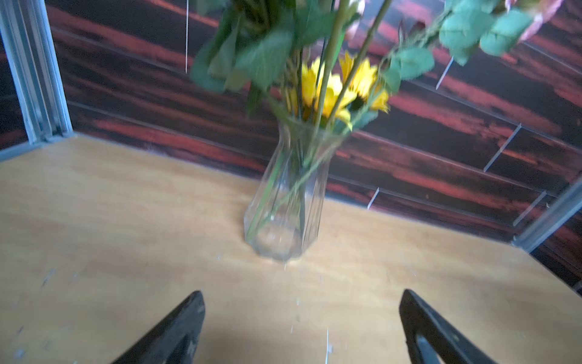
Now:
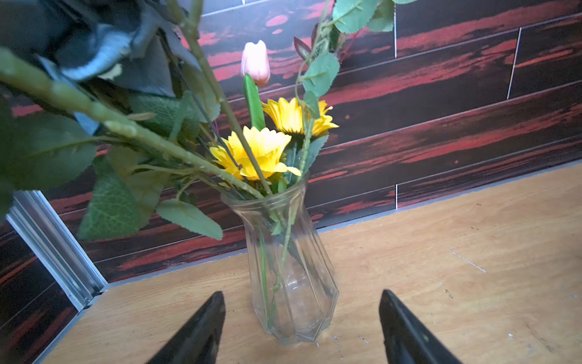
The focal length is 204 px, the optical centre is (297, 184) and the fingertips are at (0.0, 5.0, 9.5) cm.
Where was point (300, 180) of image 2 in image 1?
[345, 134]
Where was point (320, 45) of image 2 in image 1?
[421, 40]
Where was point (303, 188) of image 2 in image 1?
[339, 143]
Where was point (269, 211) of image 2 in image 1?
[312, 141]
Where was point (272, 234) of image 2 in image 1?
[301, 164]
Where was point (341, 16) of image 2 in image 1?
[448, 30]
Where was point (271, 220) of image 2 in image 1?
[307, 151]
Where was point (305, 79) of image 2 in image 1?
[395, 59]
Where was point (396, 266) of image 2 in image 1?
[357, 244]
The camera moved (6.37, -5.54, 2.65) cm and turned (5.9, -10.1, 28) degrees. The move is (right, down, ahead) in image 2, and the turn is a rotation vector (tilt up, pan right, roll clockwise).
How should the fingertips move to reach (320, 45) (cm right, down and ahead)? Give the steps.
Match in image 1: (421, 40)
Lens distortion: small, but non-square pixels can throw off triangulation
Depth by eye ≈ 16.3 cm
Right of the camera ≈ 1.8 cm
Down from the camera ≈ -10.4 cm
From the fingertips = (right, down, depth) − fingertips = (1.8, -10.4, 16.3) − (0.0, 5.0, 9.5) = (1.8, -15.4, 6.8) cm
Between the fingers? no
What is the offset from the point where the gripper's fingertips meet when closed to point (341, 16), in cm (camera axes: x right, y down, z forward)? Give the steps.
Match in image 1: (448, 30)
Lens distortion: small, but non-square pixels can throw off triangulation
Depth by eye ≈ 15.6 cm
Right of the camera ≈ 3.3 cm
Down from the camera ≈ -12.0 cm
From the fingertips = (right, down, depth) − fingertips = (3.3, -12.0, 15.6) − (0.0, 5.0, 9.5) = (3.3, -17.0, 6.1) cm
Between the fingers? no
